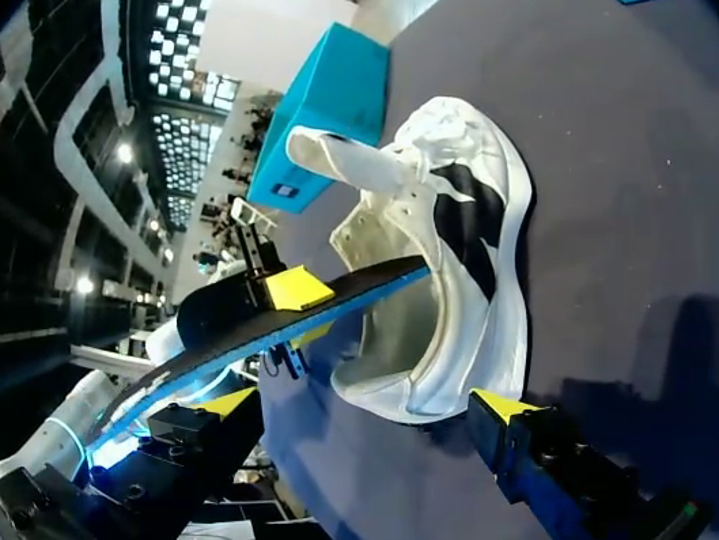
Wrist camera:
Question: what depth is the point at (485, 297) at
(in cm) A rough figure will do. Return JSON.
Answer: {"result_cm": 16}

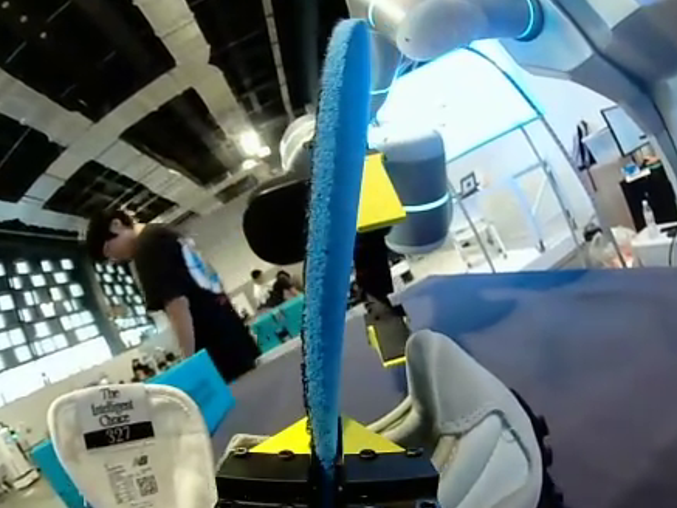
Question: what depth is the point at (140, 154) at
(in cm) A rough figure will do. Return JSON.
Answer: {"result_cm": 548}

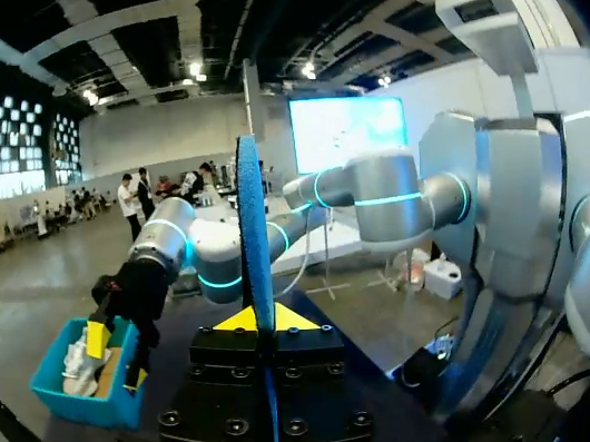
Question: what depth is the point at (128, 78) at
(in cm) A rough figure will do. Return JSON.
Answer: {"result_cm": 434}

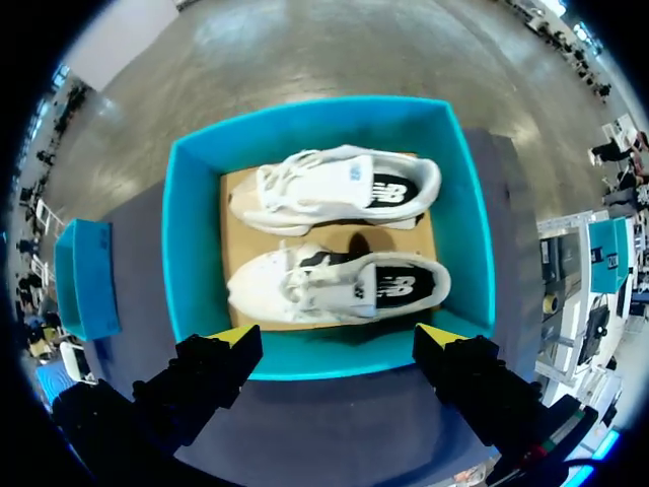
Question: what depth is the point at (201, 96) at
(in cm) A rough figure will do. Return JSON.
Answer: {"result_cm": 114}

